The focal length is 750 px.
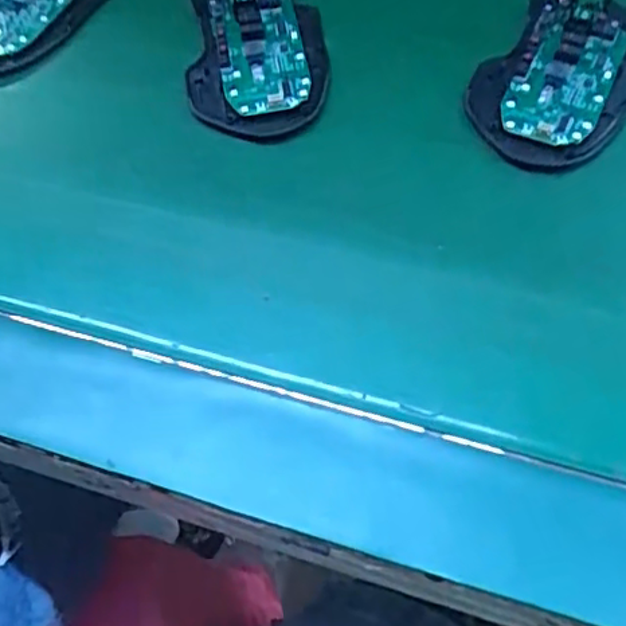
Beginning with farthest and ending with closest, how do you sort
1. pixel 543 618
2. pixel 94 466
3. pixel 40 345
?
pixel 40 345
pixel 94 466
pixel 543 618

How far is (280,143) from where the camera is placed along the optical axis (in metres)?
0.380

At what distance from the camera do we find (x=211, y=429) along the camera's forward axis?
0.297 metres

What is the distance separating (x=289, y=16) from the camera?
420mm

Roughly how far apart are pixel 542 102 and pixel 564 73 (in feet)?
0.078

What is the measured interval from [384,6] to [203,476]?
12.49 inches

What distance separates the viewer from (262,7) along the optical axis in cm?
42.2

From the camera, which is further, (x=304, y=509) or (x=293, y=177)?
(x=293, y=177)

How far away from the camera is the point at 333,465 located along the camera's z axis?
0.288 meters

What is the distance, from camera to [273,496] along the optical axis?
28.6 cm

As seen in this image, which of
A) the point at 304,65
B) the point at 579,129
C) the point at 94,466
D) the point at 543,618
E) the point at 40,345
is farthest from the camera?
the point at 304,65

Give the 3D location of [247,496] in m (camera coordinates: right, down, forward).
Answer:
(-0.025, 0.070, 0.286)

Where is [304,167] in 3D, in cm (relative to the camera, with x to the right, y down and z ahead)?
(-0.5, -7.3, 37.7)

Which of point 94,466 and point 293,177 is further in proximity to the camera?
point 293,177

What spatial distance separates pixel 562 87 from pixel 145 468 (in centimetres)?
26.9

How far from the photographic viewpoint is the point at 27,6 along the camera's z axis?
426 mm

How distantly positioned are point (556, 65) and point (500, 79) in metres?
0.028

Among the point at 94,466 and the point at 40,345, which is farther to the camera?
the point at 40,345

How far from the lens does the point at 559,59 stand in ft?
1.260

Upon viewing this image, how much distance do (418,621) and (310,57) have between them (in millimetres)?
302

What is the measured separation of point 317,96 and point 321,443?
0.189m

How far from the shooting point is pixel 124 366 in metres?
0.320

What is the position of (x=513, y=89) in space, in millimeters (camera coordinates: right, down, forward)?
(100, -112, 379)
